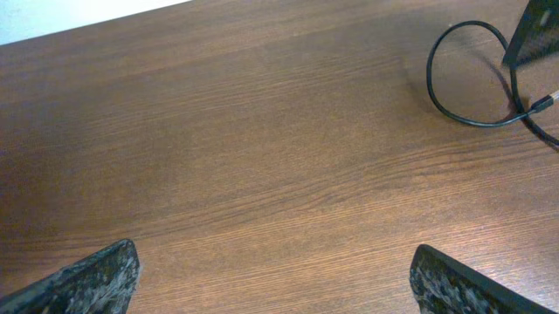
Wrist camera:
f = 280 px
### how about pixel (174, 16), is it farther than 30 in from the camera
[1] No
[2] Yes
[1] No

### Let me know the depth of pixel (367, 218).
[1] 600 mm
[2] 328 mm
[2] 328 mm

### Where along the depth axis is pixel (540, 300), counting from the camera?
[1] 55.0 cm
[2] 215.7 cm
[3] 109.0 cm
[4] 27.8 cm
[4] 27.8 cm

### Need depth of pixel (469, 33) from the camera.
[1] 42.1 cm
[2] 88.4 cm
[1] 42.1 cm

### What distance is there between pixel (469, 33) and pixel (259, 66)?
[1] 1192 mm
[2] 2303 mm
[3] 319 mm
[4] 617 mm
[3] 319 mm

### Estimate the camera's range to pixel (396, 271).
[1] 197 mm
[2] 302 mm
[2] 302 mm

